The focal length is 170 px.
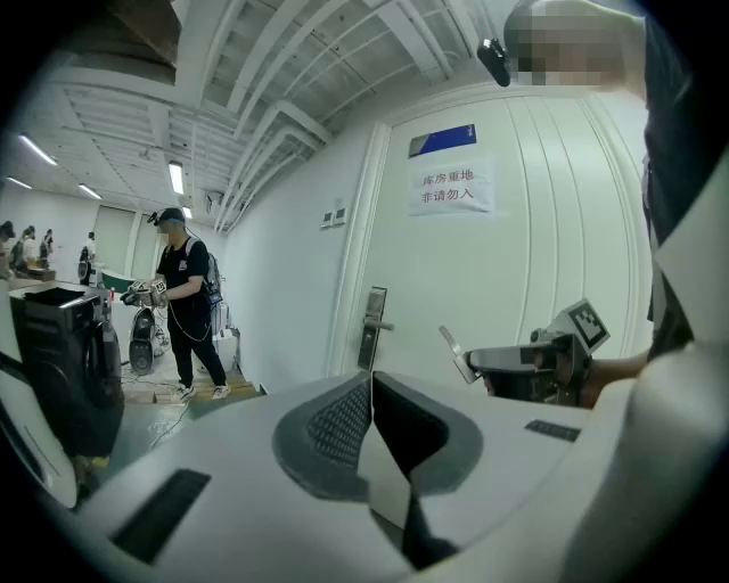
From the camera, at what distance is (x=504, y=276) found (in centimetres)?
39.9

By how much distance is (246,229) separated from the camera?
2.58 metres

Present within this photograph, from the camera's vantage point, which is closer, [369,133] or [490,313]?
[490,313]

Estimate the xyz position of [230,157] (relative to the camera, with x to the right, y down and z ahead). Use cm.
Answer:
(-179.0, -174.8, 155.7)

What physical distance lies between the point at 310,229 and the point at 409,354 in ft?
3.12

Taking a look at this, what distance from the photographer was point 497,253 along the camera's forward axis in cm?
41.5

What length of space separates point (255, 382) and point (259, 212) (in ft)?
7.38

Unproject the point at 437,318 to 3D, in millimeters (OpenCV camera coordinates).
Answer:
(220, 86, 508)

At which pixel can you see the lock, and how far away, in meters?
(374,327), 0.642 meters

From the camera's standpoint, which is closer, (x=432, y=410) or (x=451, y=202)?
(x=432, y=410)

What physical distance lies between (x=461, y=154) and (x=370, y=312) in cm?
70.3

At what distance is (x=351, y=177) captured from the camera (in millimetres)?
864

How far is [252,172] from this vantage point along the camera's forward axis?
1566 mm

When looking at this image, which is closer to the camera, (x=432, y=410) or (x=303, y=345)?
(x=432, y=410)

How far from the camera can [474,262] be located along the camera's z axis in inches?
17.91

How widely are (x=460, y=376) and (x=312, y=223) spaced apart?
1.12m

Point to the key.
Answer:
[459,354]

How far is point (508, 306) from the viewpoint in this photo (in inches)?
15.11

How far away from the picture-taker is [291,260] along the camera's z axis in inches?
46.56
